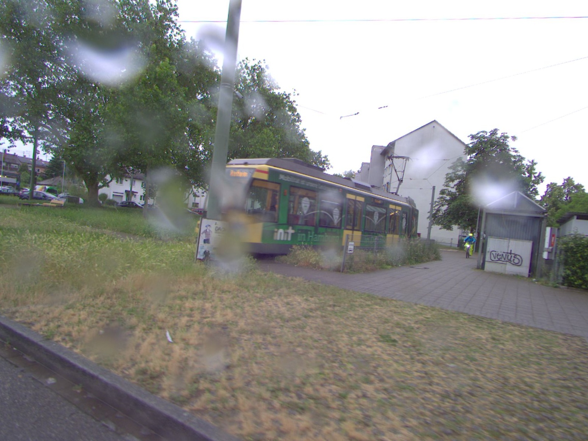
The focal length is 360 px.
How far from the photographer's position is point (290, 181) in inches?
481

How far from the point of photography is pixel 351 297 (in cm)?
722

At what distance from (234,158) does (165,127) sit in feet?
36.9

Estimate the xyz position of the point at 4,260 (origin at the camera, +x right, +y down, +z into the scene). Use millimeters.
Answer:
(-4420, 595, 5697)

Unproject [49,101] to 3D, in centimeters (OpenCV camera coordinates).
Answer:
(-1730, -807, 2660)

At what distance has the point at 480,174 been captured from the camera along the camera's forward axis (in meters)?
37.0

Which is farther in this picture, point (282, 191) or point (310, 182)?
point (310, 182)

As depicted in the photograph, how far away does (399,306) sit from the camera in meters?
6.75

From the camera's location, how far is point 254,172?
11.3 meters

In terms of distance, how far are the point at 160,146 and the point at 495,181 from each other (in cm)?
3143

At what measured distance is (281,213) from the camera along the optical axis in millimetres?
12000

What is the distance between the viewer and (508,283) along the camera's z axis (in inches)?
434

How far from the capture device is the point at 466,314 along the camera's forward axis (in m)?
6.64

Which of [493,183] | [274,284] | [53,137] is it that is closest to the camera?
[274,284]

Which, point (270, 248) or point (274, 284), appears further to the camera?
point (270, 248)

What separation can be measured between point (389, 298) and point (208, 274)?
12.1 ft

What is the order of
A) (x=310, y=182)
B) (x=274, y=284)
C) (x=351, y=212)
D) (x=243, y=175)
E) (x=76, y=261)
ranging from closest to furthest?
(x=76, y=261) < (x=274, y=284) < (x=243, y=175) < (x=310, y=182) < (x=351, y=212)

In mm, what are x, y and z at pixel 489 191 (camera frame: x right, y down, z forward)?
(21321, -3037, 38875)

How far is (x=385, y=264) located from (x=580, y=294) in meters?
5.76

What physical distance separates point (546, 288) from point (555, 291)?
748mm

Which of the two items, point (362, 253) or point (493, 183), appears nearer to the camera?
point (362, 253)

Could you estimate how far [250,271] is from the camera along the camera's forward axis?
317 inches

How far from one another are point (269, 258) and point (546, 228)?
35.0ft
